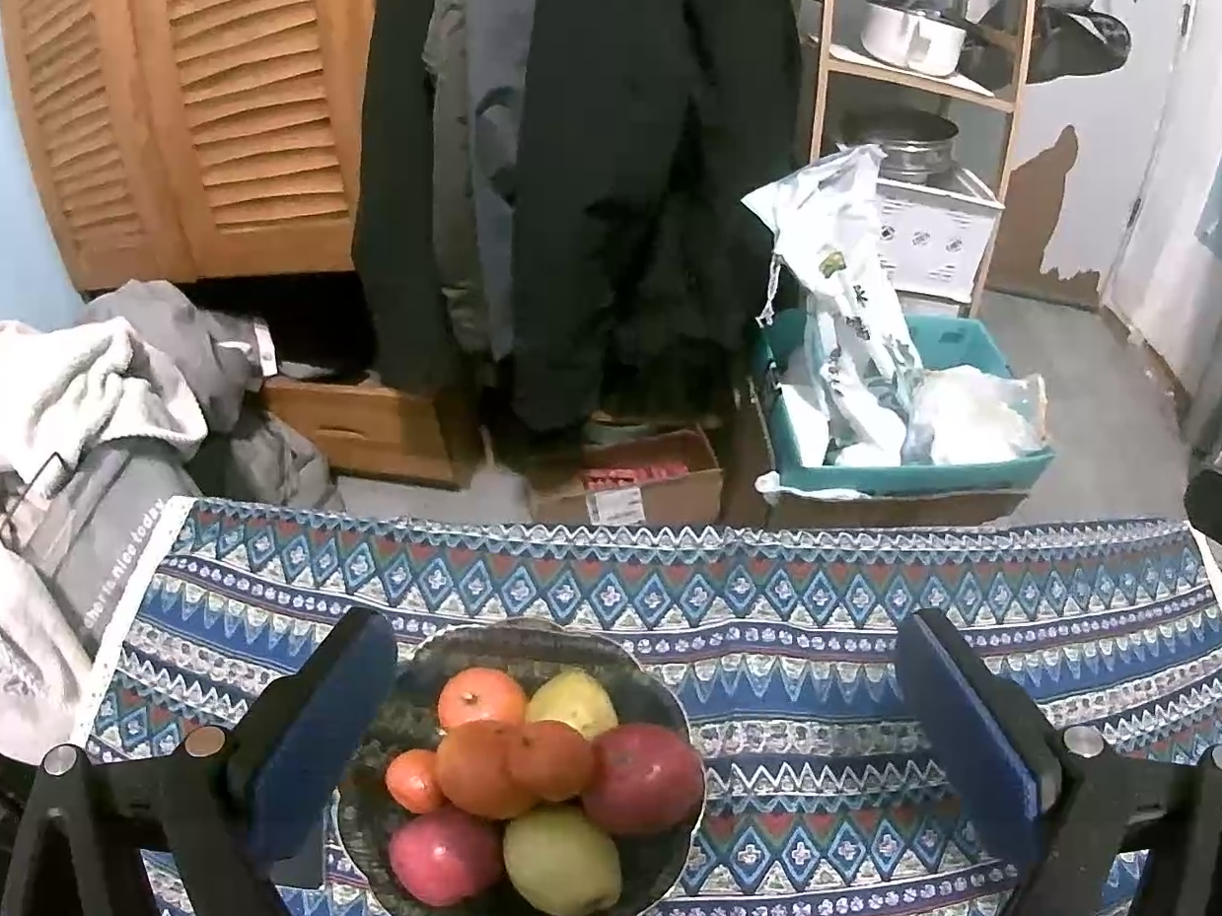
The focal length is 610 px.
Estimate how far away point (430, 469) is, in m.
0.957
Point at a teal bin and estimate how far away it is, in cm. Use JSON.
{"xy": [944, 339], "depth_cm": 79.4}
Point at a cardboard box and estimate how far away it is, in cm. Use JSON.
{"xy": [560, 490], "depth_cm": 89.0}
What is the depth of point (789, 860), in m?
0.308
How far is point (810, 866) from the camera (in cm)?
30.7
